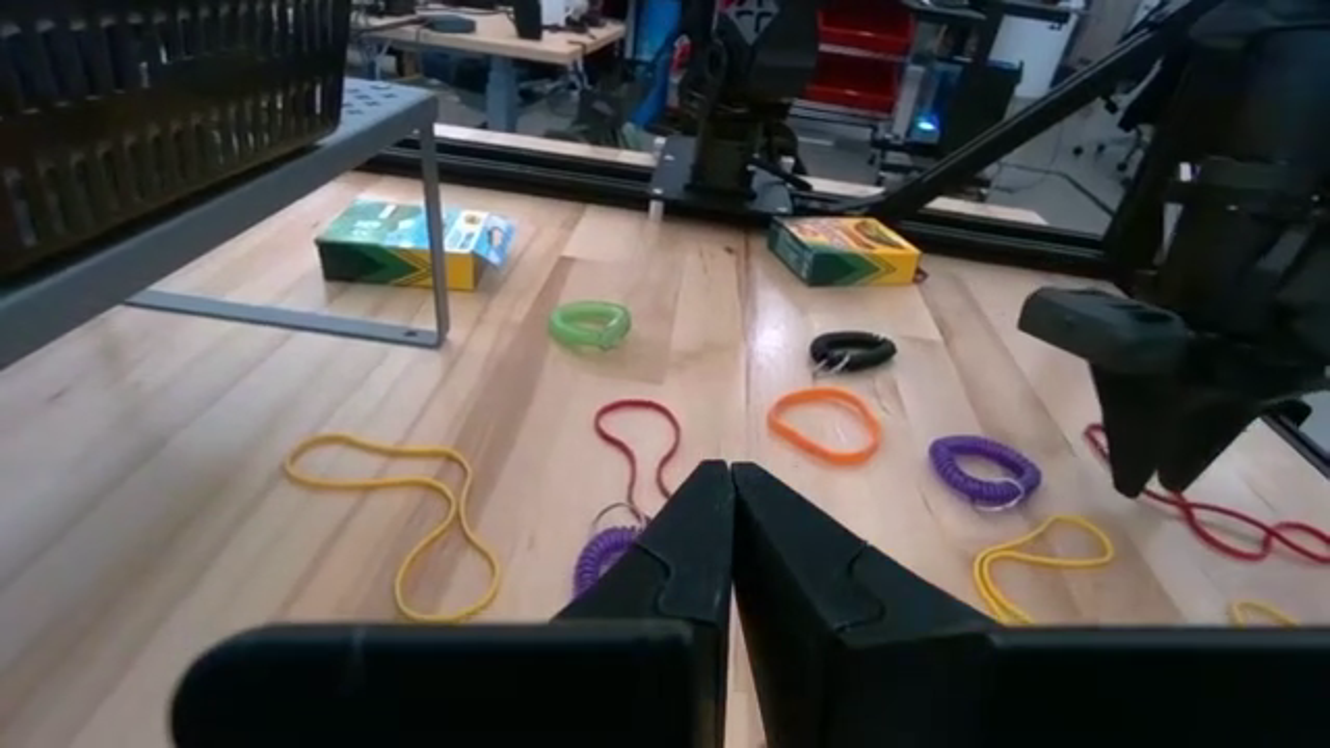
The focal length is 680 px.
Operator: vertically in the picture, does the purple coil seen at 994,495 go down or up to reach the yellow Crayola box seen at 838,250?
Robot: up
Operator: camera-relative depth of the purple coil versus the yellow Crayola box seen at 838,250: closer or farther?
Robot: closer
